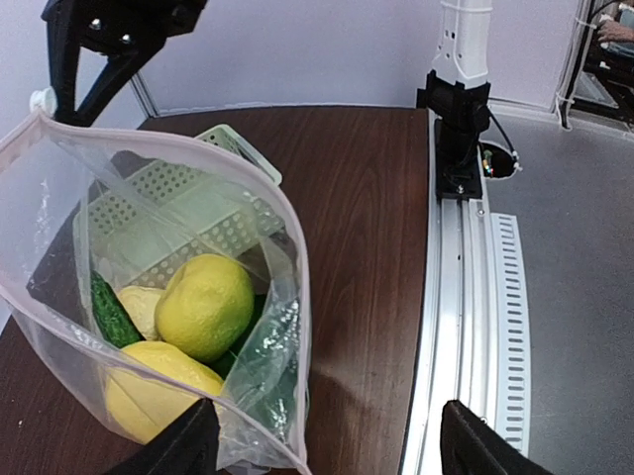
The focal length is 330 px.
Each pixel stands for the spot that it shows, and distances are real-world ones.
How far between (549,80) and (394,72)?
1.063 ft

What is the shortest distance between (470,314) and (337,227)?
0.673 feet

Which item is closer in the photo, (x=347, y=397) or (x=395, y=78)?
(x=347, y=397)

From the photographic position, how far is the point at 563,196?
426 millimetres

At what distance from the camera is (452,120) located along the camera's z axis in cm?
40.9

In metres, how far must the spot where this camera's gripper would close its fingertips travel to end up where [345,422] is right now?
0.240

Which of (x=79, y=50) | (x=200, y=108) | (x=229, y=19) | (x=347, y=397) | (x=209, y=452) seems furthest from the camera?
(x=200, y=108)

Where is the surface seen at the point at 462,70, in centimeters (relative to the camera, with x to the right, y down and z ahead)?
(16.7, -21.6, 34.5)

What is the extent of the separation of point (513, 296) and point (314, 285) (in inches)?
9.50

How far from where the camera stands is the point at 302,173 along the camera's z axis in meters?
0.523

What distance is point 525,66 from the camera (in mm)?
506

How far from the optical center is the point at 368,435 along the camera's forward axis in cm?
28.9

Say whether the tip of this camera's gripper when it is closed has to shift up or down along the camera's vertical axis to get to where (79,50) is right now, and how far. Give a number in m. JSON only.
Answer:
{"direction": "up", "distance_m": 0.152}

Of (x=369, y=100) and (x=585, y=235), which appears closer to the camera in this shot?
(x=585, y=235)

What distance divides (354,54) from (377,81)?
0.076 m

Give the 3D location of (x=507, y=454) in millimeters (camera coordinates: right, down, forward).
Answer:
(42, 47, 58)

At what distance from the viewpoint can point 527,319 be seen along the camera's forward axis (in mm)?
330

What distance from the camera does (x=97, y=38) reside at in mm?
120

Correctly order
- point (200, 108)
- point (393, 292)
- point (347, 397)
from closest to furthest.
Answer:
point (347, 397), point (393, 292), point (200, 108)

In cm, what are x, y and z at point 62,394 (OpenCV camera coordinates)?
(-37.1, 20.7, 33.9)

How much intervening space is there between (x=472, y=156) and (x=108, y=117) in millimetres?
808

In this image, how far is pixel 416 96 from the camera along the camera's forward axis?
0.634 meters

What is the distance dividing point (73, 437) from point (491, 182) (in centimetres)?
69.6

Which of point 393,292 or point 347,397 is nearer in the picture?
point 347,397

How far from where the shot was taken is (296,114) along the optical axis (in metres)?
0.636

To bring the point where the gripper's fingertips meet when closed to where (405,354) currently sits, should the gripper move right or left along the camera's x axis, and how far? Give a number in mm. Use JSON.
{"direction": "right", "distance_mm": 84}

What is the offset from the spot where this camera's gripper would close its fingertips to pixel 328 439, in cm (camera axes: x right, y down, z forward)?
(0.2, 13.6, 19.8)
